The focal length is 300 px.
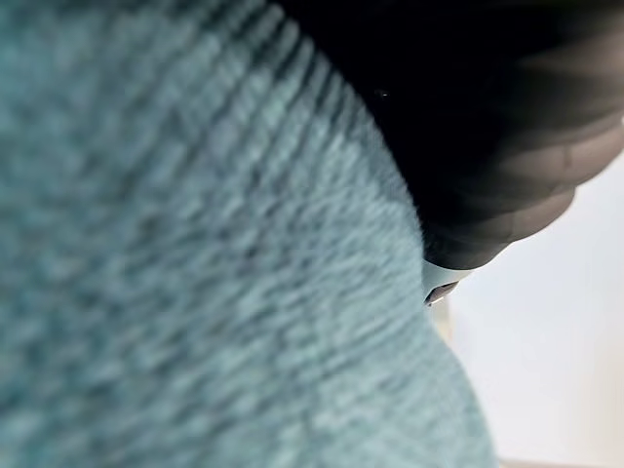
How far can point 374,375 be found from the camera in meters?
0.062

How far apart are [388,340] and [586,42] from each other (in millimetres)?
58

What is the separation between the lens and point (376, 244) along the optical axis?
0.061m

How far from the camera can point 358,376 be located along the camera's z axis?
5.9 centimetres

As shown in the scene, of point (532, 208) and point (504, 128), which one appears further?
point (532, 208)

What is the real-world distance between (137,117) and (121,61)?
2.8cm

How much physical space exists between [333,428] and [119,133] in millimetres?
55

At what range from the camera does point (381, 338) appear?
0.198 feet

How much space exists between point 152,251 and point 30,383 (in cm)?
4.0

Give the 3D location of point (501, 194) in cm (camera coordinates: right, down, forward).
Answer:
(4.6, -1.4, 7.8)

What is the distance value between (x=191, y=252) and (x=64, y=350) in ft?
0.177

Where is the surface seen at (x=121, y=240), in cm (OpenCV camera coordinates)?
(-4.0, -0.2, 6.2)

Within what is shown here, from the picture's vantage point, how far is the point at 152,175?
45 millimetres

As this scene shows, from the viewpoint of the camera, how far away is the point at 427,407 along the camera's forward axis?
6.9 cm

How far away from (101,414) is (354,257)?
61 millimetres

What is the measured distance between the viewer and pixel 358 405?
0.178ft

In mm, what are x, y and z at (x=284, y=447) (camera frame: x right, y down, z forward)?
(-10, 58, 90)

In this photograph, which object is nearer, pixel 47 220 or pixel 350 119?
pixel 47 220

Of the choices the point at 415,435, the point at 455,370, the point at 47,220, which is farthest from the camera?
the point at 455,370

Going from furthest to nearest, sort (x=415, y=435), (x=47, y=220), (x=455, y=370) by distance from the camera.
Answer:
(x=455, y=370)
(x=415, y=435)
(x=47, y=220)

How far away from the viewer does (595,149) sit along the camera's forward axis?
0.069 metres

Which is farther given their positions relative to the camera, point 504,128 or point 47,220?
point 504,128

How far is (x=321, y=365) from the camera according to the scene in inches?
3.87
